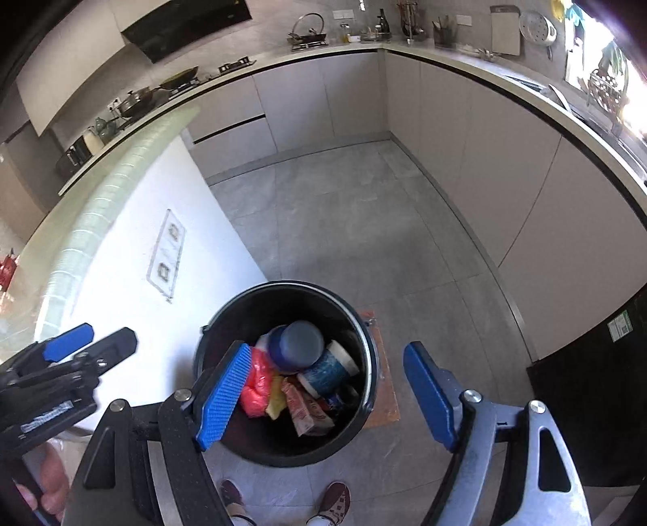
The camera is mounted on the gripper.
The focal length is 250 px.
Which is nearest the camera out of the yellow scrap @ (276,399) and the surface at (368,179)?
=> The yellow scrap @ (276,399)
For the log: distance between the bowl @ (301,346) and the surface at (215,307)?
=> 13.7 inches
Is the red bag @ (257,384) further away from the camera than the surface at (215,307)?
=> Nope
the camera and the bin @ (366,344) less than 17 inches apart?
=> Yep
